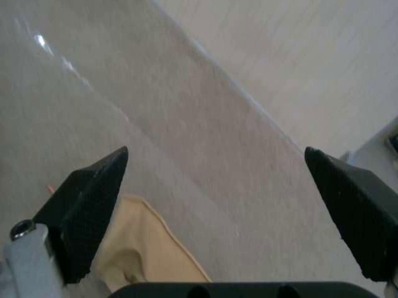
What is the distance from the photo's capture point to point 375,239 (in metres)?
0.07

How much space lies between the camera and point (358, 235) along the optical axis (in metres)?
0.08

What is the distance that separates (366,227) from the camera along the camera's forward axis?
7.8cm
